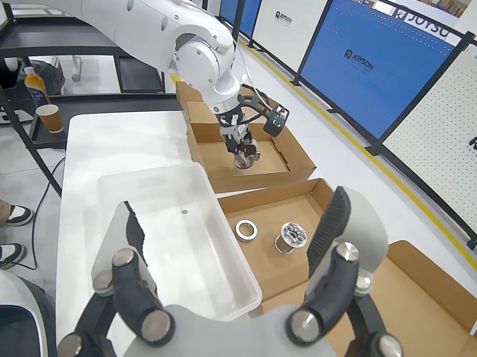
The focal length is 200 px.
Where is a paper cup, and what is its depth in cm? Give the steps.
Position in the image: (48, 113)
Opposite edges: (45, 104), (53, 133)
Size in the image = sqrt((53 - 45)^2 + (133 - 104)^2) = 30 px
Physical size: about 9.5 cm
Depth = focal length * physical size / size in the image = 200 * 9.5 / 30 = 63.3 cm
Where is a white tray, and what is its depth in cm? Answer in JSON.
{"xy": [199, 267], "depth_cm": 36.7}
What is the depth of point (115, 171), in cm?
45.0
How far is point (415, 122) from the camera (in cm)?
101.4
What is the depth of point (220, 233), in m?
0.365
